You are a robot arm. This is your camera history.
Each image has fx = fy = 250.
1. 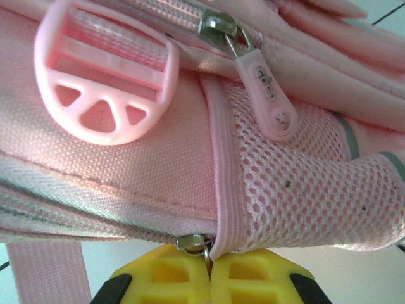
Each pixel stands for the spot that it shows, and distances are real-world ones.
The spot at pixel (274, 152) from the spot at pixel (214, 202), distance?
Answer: 2.5 centimeters
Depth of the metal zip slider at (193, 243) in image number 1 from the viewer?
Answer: 6.8 centimeters
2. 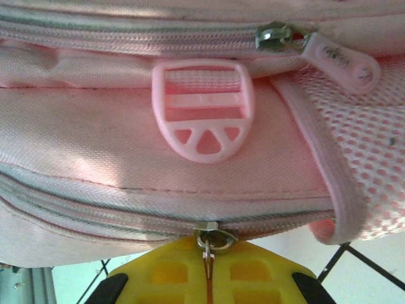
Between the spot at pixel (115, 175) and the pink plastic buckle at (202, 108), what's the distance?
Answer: 3.3 centimeters
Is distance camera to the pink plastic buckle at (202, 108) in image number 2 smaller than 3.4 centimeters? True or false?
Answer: False
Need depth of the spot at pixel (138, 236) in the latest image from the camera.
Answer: 8.2 centimeters
